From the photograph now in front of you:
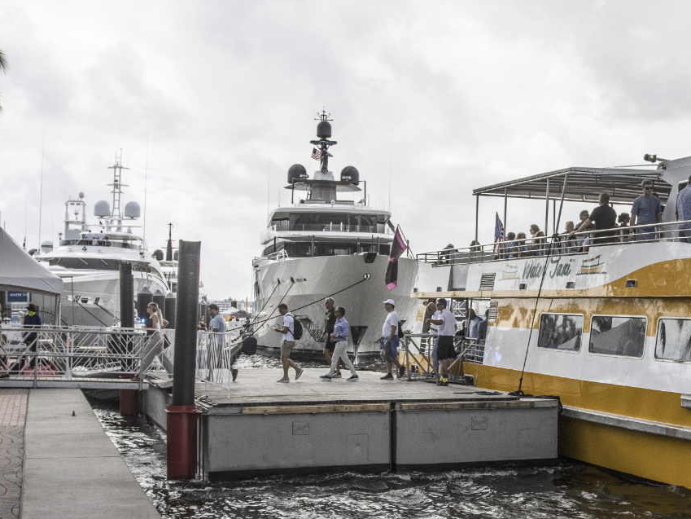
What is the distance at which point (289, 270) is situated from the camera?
4144 centimetres

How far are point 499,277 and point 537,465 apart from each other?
16.3ft

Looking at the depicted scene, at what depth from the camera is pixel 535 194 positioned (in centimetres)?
2012

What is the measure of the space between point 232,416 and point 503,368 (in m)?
6.42

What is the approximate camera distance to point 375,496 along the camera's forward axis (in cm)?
1345

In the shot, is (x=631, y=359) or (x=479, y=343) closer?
(x=631, y=359)

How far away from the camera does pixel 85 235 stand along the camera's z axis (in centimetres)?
4966

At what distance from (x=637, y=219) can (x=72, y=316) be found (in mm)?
28190

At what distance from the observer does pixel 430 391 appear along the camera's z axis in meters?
17.1

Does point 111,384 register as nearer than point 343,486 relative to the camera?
No

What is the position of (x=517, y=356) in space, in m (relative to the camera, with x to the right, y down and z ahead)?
(3.37, 1.90, 18.14)

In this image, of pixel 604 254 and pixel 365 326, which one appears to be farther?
pixel 365 326

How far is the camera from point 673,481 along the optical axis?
44.6 ft

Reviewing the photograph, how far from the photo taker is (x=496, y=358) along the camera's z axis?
62.2ft

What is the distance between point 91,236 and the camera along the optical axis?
4952 centimetres

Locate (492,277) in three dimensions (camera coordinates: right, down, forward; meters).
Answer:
(3.14, 0.38, 19.91)

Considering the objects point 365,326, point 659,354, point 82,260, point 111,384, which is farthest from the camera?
point 82,260

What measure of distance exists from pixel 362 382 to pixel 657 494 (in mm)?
7626

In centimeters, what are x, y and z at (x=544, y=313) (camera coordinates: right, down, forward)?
(375, 100, 1737)

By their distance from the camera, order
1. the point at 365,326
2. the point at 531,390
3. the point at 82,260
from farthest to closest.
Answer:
1. the point at 82,260
2. the point at 365,326
3. the point at 531,390

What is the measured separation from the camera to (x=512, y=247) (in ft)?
62.9

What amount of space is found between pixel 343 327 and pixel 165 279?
3245 cm

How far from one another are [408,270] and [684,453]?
47.9 feet
